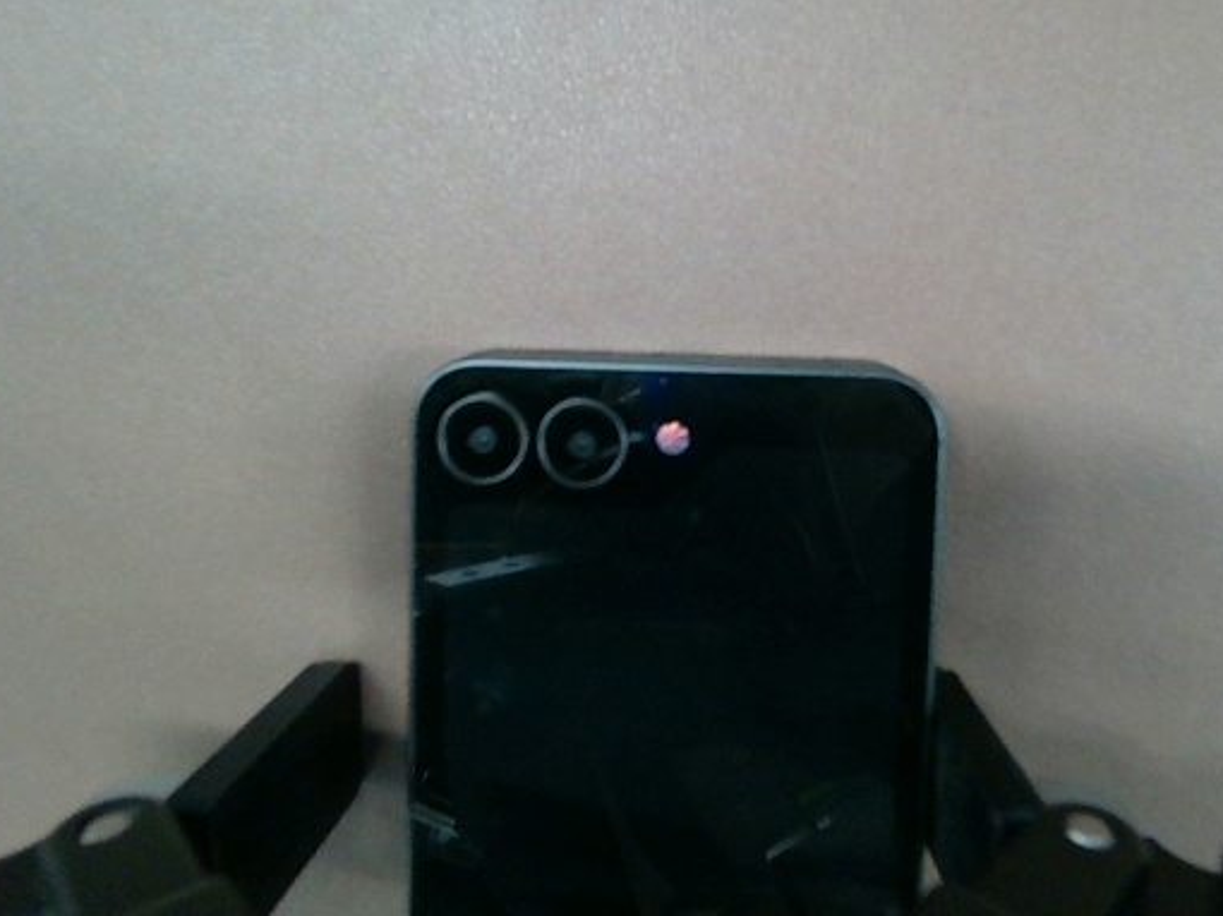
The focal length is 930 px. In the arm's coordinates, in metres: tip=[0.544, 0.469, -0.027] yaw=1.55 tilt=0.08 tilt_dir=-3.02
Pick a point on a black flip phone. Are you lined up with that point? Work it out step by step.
Black flip phone: at (675, 593)
Going straight down, the gripper lands at: (642, 682)
Offset right in the image ~ 0.006 m
Offset up in the image ~ 0.026 m
Image right, in the arm's axes = (cos(yaw), sin(yaw)) = (cos(1.55), sin(1.55)) = (0.021, 1.000)
Image up, in the arm's axes = (-sin(yaw), cos(yaw)) = (-1.000, 0.021)
Move = offset right * image right + offset up * image up = 0.006 * (0.021, 1.000) + 0.026 * (-1.000, 0.021) = (-0.026, 0.007) m
New position = tip + move = (0.544, 0.469) + (-0.026, 0.007) = (0.518, 0.476) m
Length of the move = sqrt((-0.026)**2 + 0.007**2) = 0.027 m
Lined up (within 0.02 m)? 0.027 >= 0.02, so no
